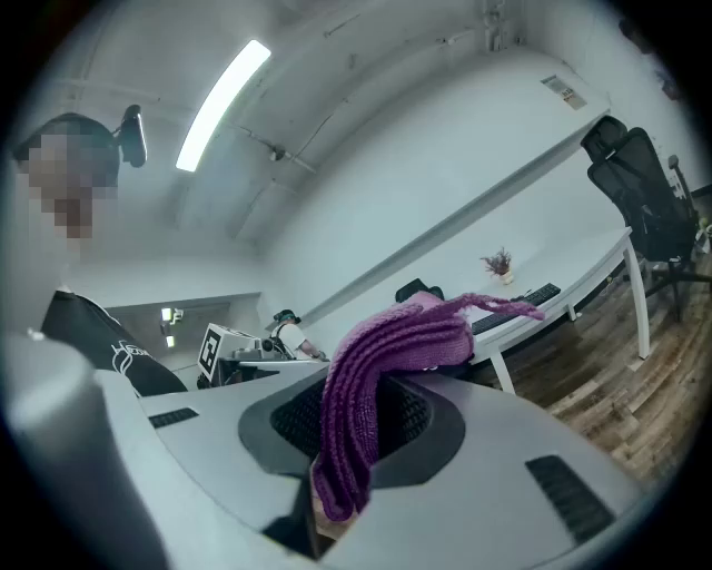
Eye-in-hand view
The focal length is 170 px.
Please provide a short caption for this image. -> Purple knitwear in a fisheye workspace view
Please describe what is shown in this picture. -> A fisheye view of a bright indoor workspace shows a purple knitted item draped in the foreground, with people on the left and a white desk and a black office chair on the right.
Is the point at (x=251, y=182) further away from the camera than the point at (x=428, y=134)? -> yep
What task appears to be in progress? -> Handling a knitted textile item
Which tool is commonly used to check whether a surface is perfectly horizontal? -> A spirit level
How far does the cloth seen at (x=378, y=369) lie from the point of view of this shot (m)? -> 0.08 metres
